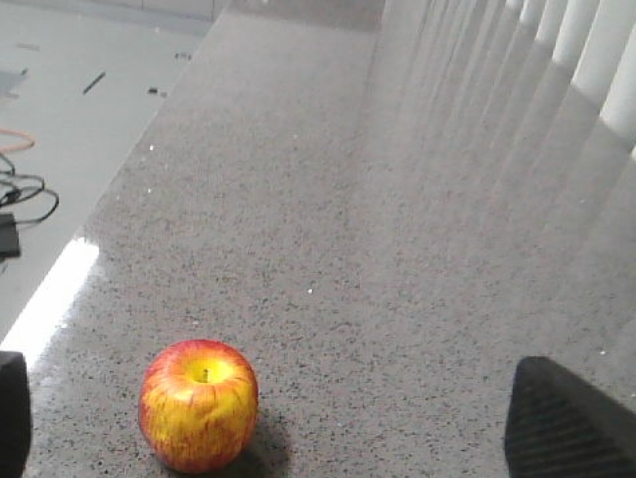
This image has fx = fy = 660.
Report the point-to-point distance between the surface at [530, 465] and the surface at [375, 101]. (Unit: cm) Answer: 92.9 centimeters
Report the point-to-point distance between the surface at [47, 87] and the surface at [517, 147]. (Unit: cm) Answer: 246.9 centimeters
Report the point-to-point distance between the surface at [62, 279] and the surface at [553, 164]. (Unit: cm) Answer: 67.0 centimeters
quick check: the surface at [375, 101] or the surface at [26, 193] closer to cam? Answer: the surface at [375, 101]
nearer the camera? the surface at [553, 164] or the surface at [530, 465] Answer: the surface at [530, 465]
The surface at [517, 147] closer than 50 centimeters to the lens? (Y/N) Answer: N
What's the z-distance of the surface at [62, 279] from the camera? (Unit: cm) Answer: 53.3 centimeters
So how far away from us is the surface at [47, 87] in this picture? (Unit: cm) Answer: 285.5 centimeters
